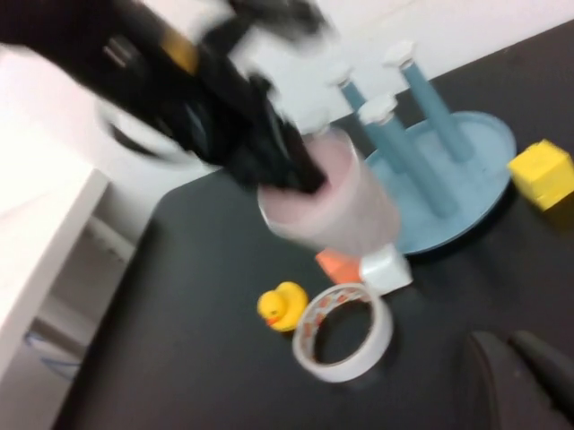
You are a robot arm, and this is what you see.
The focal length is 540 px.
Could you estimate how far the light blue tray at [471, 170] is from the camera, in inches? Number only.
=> 16.6
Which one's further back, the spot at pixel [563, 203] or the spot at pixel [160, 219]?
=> spot at pixel [160, 219]
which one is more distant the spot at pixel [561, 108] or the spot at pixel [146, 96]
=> spot at pixel [561, 108]
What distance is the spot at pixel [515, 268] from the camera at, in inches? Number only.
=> 13.8
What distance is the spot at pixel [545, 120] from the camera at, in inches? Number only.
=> 16.4
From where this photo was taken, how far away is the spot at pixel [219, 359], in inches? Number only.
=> 18.5
